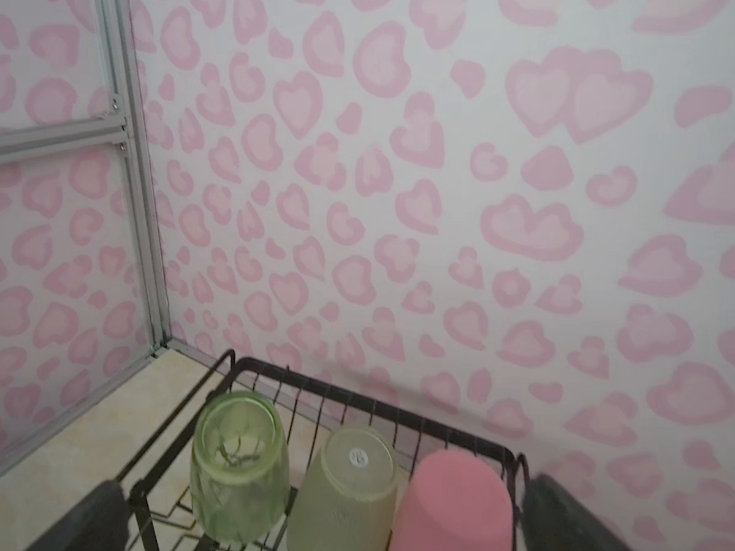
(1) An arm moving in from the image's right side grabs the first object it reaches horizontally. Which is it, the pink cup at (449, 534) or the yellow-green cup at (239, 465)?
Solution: the pink cup
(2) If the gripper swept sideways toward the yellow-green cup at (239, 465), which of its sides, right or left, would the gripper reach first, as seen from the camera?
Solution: right
